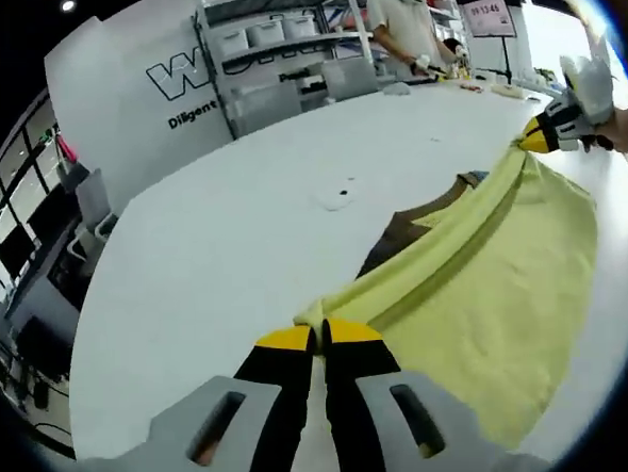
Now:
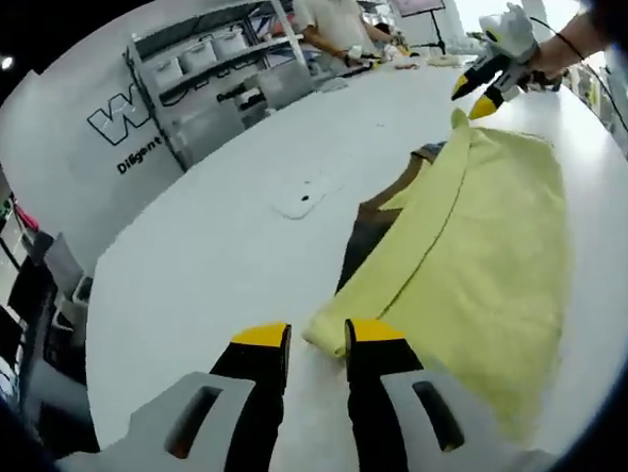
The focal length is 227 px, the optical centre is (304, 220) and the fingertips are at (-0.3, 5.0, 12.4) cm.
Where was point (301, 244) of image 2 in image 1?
[327, 237]
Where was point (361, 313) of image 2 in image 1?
[351, 317]
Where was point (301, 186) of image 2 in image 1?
[343, 182]
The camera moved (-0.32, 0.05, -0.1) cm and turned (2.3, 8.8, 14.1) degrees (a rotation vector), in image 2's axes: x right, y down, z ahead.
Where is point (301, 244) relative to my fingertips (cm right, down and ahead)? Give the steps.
Same point in image 1: (327, 237)
Lens distortion: small
Without the rotation = (327, 237) rotated by (-2.3, -8.8, -14.1) degrees = (297, 244)
Disparity in x = 297 - 301 = -4 px, too small to triangulate
Depth: about 22.9 cm
Right of the camera = (x - centre x) * depth / focal length = (301 - 304) * 22.9 / 227 = -0.3 cm
Down from the camera = (y - centre y) * depth / focal length = (244 - 220) * 22.9 / 227 = 2.4 cm
From the fingertips = (right, down, depth) - fingertips = (-0.3, 2.4, 22.9) - (-0.3, 5.0, 12.4) = (0.0, -2.6, 10.5) cm
Between the fingers? no
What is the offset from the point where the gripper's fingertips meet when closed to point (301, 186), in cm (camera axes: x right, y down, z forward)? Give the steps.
Same point in image 1: (343, 182)
Lens distortion: small
Without the rotation = (343, 182) rotated by (-2.3, -8.8, -14.1) degrees = (299, 188)
Disparity in x = 299 - 301 = -2 px, too small to triangulate
Depth: about 31.4 cm
Right of the camera = (x - centre x) * depth / focal length = (301 - 304) * 31.4 / 227 = -0.4 cm
Down from the camera = (y - centre y) * depth / focal length = (186 - 220) * 31.4 / 227 = -4.7 cm
From the fingertips = (right, down, depth) - fingertips = (-0.4, -4.7, 31.4) - (-0.3, 5.0, 12.4) = (-0.1, -9.7, 19.0) cm
Between the fingers? no
